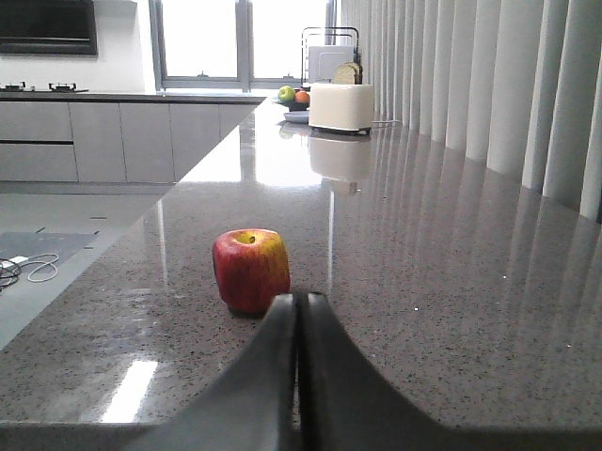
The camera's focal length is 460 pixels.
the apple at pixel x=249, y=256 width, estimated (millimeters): 63
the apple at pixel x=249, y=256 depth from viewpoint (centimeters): 38.9
